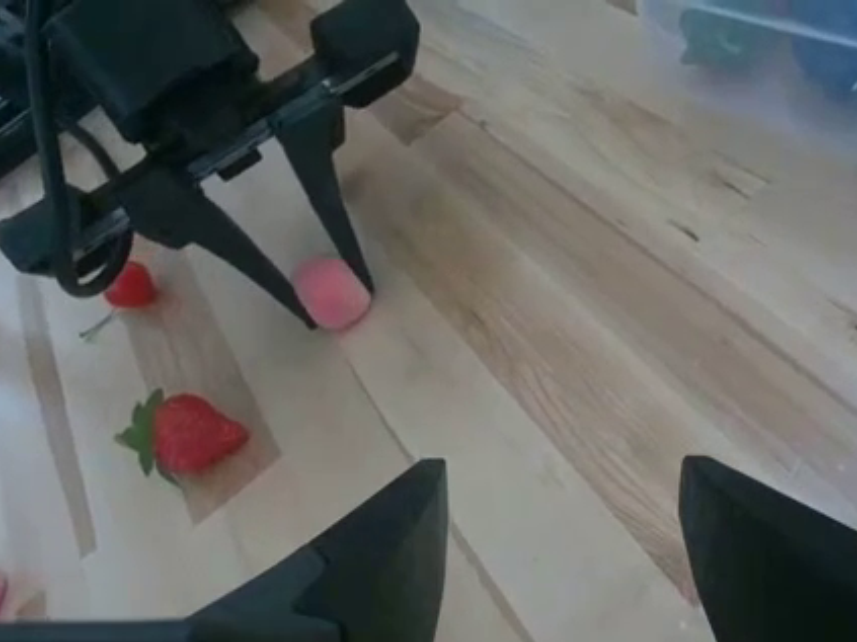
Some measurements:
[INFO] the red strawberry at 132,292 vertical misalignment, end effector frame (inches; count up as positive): -1.1
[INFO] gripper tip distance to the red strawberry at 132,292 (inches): 12.6
